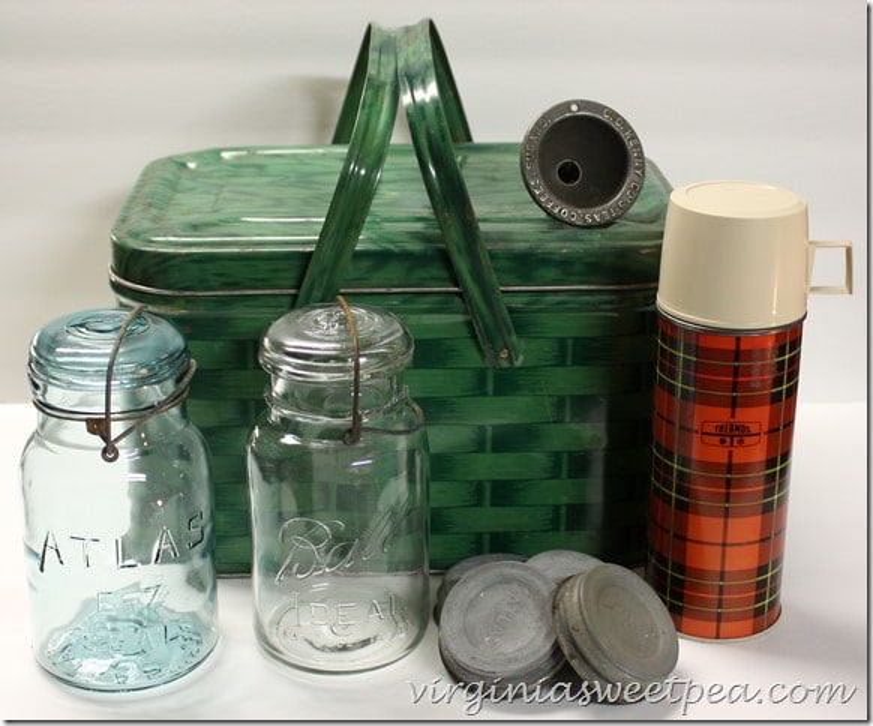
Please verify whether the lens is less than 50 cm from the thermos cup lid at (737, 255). No
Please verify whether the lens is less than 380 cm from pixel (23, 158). Yes
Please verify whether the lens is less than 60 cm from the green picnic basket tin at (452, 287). No
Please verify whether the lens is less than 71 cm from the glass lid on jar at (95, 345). No
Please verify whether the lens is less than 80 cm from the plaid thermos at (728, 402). No
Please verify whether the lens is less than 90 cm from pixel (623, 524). No
